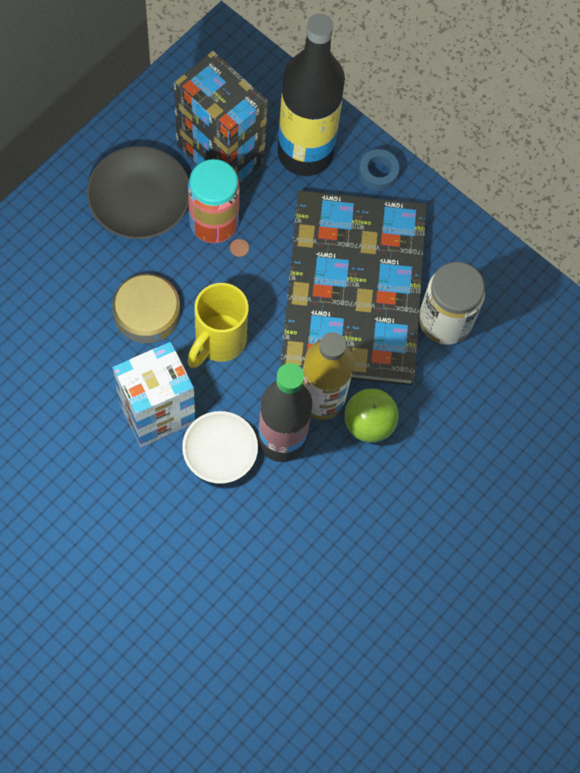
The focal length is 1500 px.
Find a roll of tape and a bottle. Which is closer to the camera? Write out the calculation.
Roll of tape: at (378, 158), depth ≈ 200.6 cm
Bottle: at (285, 415), depth ≈ 172.2 cm
Compare the depths: 172.2 < 200.6
Answer: bottle
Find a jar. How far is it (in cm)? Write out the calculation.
Location: (451, 303)
Edge pixels: (426, 291), (477, 313)
Apparent size = sqrt((477 - 426)^2 + (313 - 291)^2) = 56 px
True size ≈ 6.9 cm
Distance = focal length * true size / apparent size = 1500 * 6.9 / 56 = 184.8 cm
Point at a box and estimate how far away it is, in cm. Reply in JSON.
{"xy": [155, 394], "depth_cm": 175.1}
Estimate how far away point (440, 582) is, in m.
1.83
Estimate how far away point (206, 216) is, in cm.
188.8
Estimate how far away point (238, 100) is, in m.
1.85
